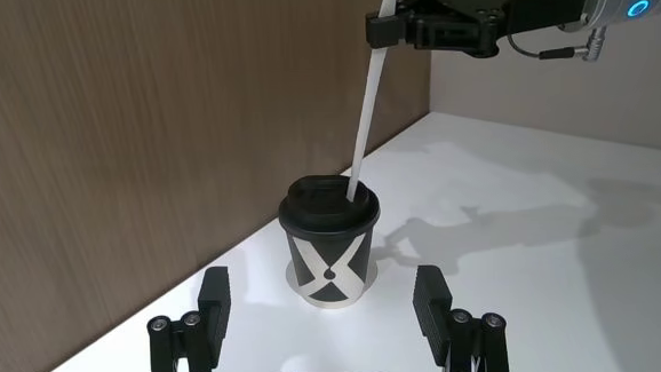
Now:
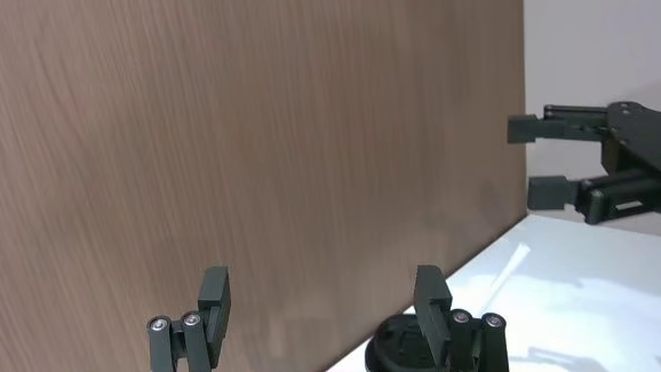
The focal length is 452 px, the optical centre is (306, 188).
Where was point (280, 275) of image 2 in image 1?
[197, 144]
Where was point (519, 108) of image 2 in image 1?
hidden
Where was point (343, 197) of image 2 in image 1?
[259, 72]
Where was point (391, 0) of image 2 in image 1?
out of view
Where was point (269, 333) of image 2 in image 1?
[187, 201]
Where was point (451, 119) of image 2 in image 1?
[365, 6]
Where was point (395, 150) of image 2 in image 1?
[310, 30]
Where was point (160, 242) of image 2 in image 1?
[71, 97]
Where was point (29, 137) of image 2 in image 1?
out of view
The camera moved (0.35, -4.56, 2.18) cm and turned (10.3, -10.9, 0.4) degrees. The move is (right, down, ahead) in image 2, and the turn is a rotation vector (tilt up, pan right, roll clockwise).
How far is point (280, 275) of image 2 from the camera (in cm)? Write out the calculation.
In image 1: (197, 144)
Lens distortion: small
Without the rotation = (197, 144) rotated by (-10.3, 10.9, -0.4) degrees = (285, 226)
Shift in y = 226 - 275 = -49 px
Pixels from centre = 226 - 188 = 38 px
Depth = (focal length × move down - pixels from centre × move ahead) / shift = (452 × (-4.56) - 38 × 2.18) / (-49) = (-2061.12 - 82.84) / (-49) = -2143.96 / (-49) = 43.8 cm
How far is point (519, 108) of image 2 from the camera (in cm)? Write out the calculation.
In image 1: hidden, so can't triangulate
Depth by eye ≈ 73.9 cm
